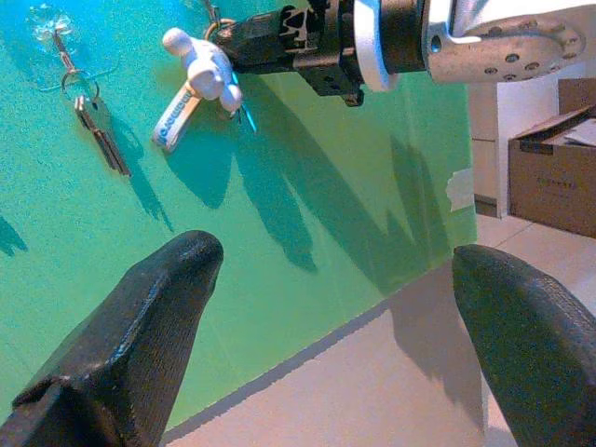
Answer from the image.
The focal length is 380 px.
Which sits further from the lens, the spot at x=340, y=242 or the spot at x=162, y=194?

spot at x=340, y=242

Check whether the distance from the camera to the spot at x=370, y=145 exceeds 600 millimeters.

No

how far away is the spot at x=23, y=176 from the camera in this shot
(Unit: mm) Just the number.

222

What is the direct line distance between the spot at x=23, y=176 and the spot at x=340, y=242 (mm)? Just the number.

239

